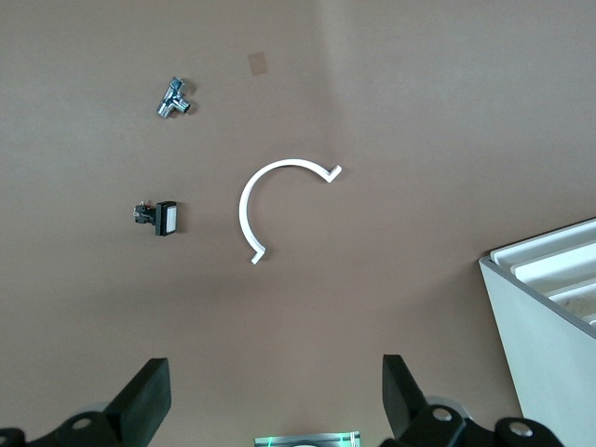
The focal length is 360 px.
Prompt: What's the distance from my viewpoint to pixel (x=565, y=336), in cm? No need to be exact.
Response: 38 cm

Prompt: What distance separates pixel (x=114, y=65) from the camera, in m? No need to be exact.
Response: 0.53 m

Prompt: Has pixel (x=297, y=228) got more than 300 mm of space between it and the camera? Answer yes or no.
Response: Yes

